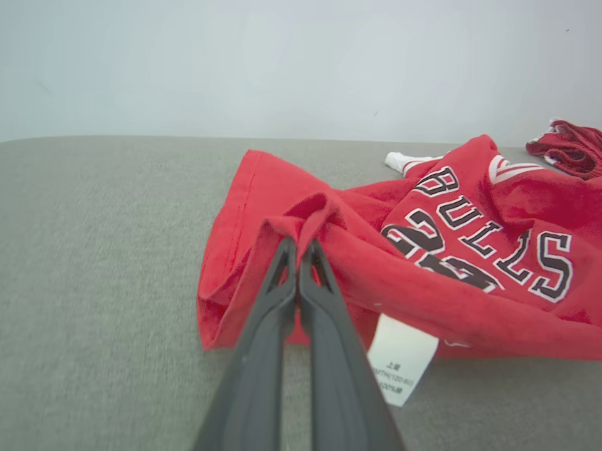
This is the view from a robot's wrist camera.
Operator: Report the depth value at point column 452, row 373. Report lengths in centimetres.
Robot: Roughly 16.6 cm
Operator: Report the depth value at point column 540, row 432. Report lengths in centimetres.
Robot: Roughly 15.0 cm
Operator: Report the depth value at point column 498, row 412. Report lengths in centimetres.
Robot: Roughly 15.4 cm
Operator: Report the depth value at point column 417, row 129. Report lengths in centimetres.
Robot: Roughly 63.2 cm
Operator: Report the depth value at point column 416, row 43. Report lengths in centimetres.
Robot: Roughly 52.9 cm
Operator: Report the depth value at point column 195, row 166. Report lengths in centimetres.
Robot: Roughly 29.9 cm
